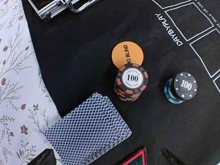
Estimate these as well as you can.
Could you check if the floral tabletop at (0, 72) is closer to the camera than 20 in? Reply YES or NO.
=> YES
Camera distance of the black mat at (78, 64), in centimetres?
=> It's 21.0 cm away.
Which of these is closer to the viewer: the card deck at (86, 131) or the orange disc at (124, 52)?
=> The card deck, by the look of it.
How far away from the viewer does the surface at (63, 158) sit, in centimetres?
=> Around 15.8 cm.
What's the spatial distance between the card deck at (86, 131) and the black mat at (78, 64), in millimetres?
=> It comes to 102 mm.
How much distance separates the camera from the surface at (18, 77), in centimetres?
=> The camera is 21.5 cm from the surface at (18, 77).
